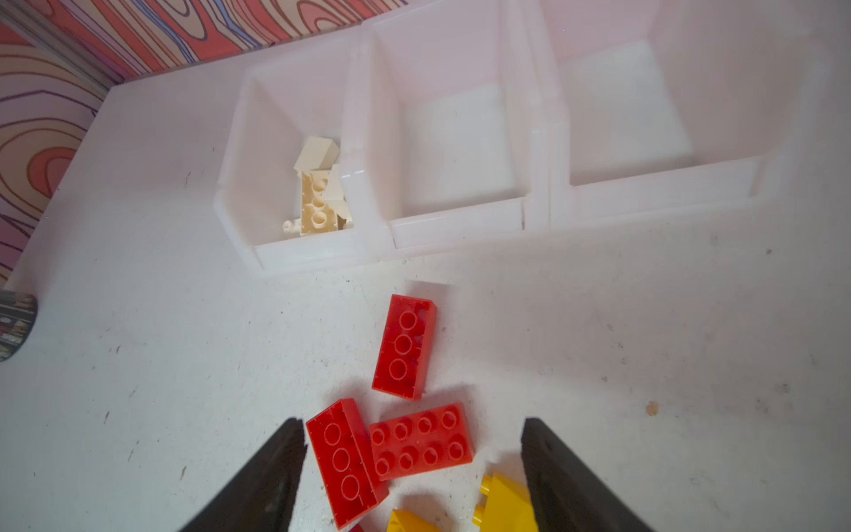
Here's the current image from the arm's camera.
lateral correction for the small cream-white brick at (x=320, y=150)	Left.
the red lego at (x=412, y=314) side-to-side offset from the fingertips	Right by 5 millimeters.
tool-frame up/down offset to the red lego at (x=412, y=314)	Down by 40 millimeters.
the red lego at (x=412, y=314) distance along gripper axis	117 millimeters.
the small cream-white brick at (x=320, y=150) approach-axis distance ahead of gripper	260 millimeters.
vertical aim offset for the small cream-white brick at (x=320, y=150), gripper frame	Up by 49 millimeters.
